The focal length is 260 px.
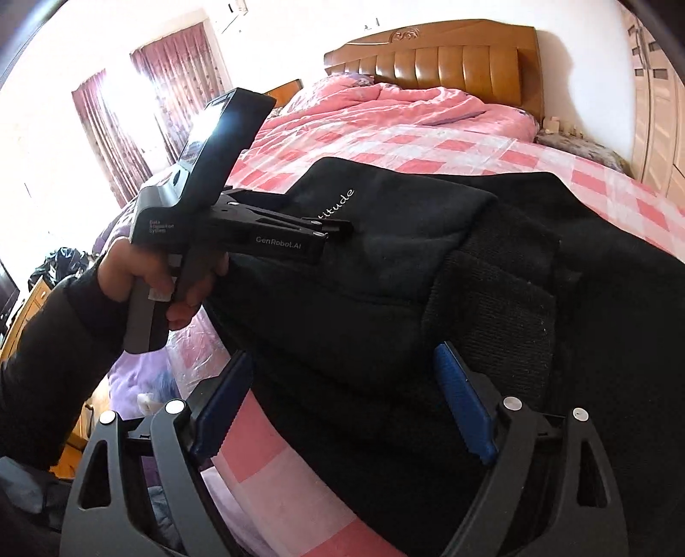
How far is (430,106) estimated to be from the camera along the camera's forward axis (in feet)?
2.96

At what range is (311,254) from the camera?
0.552 feet

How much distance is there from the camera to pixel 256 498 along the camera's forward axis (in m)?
0.11

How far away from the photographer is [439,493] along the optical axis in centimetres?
8.5

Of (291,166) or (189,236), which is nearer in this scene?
(189,236)

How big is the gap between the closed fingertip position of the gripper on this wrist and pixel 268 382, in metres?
0.06

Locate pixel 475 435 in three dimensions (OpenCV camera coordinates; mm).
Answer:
(41, 47, 65)

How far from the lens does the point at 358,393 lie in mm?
127

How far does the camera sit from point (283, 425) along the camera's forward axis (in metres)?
0.13

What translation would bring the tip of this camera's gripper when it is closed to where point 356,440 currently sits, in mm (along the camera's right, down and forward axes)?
(6, 41, -14)

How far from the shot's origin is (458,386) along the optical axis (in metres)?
0.09

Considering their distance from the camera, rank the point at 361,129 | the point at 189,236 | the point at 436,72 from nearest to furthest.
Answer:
the point at 189,236 → the point at 361,129 → the point at 436,72

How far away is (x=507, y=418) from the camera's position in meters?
0.06

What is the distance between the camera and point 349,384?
13.0 centimetres

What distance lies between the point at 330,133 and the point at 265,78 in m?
3.09

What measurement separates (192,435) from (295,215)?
240 mm

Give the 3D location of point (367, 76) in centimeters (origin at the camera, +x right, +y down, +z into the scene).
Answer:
(18.2, -152.7, 149.3)

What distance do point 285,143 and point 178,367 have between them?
0.60m

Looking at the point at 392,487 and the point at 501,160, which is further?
the point at 501,160

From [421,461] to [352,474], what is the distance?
0.110 ft

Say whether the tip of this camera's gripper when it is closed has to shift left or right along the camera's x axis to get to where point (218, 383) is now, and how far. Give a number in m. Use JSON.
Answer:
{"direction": "left", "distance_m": 0.046}

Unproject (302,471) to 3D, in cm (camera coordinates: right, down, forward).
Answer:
(-2.2, 10.0, 11.5)

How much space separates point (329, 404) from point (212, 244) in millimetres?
115

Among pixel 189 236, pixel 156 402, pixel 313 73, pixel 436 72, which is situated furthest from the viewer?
pixel 313 73

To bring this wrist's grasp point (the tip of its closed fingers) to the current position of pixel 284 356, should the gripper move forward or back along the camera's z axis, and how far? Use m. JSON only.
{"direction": "forward", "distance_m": 0.026}

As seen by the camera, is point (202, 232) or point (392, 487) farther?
point (202, 232)

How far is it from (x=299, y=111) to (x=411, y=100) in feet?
1.97
